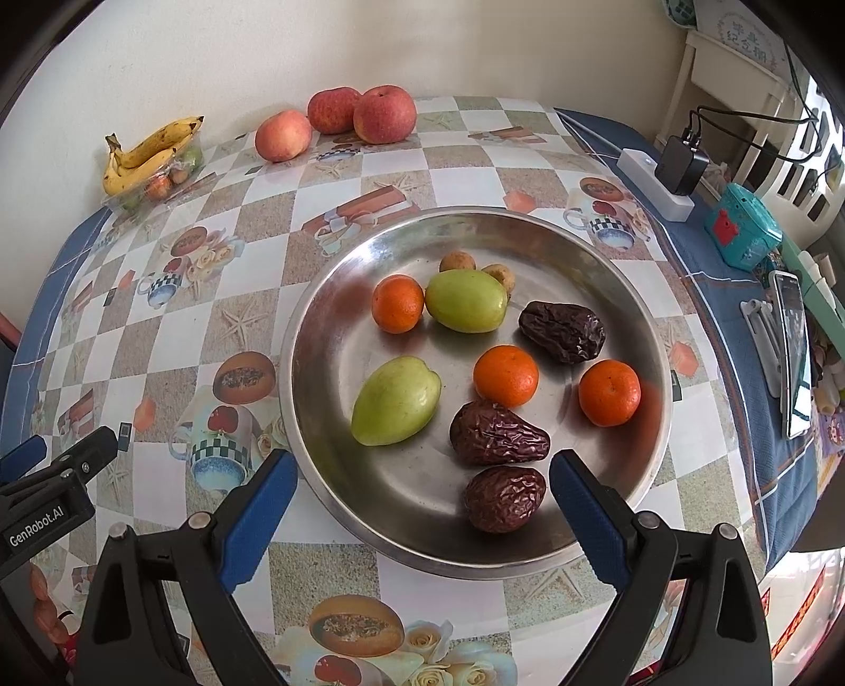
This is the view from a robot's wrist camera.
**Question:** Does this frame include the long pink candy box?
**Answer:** No

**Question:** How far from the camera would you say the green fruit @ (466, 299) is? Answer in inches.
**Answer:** 7.2

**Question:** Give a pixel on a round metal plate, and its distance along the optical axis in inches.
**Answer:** (629, 327), 7.3 inches

